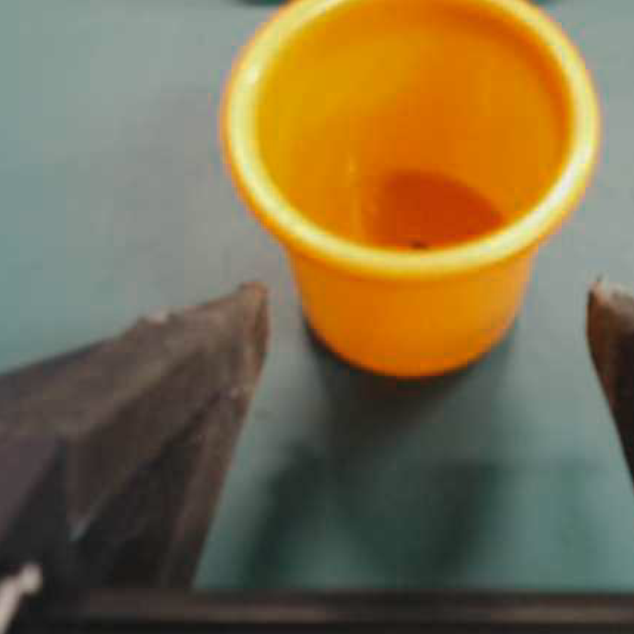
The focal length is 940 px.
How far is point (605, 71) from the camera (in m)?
0.218
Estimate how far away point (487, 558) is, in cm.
16.6
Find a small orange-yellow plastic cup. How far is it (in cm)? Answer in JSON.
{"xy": [410, 162], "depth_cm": 18.4}
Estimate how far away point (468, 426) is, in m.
0.177
